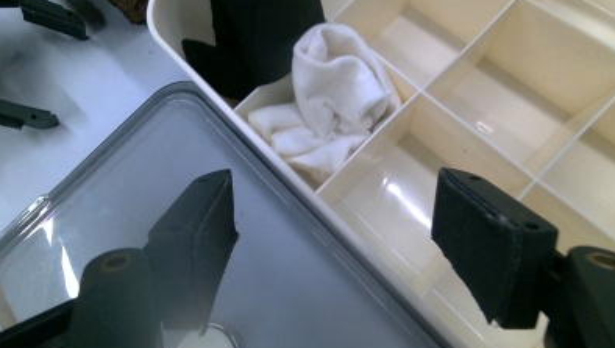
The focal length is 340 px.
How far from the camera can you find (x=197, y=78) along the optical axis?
0.136m

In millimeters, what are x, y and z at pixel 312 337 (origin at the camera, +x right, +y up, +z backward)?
(3, -86, -177)

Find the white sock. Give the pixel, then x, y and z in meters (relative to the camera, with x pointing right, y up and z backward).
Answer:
[328,102], at (0.010, 0.033, -0.155)

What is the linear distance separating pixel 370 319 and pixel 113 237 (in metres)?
0.162

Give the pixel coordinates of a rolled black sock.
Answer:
[258, 31]

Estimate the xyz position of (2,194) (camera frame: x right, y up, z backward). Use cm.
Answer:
(-21.5, -1.4, -23.4)

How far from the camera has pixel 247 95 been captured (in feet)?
0.568

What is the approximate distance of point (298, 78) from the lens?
14.8 centimetres

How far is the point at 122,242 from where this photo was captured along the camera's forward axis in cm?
20.8

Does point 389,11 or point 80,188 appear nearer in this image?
point 389,11

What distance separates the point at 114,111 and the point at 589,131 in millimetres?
289

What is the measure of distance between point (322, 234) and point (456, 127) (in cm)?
8.8

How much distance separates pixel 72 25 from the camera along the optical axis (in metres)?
0.238

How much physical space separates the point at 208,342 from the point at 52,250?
12.4cm

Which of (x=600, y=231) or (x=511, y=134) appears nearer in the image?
(x=600, y=231)

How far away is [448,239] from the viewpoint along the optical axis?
0.308 ft

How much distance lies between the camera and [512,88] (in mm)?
190

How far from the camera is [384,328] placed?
0.172 meters
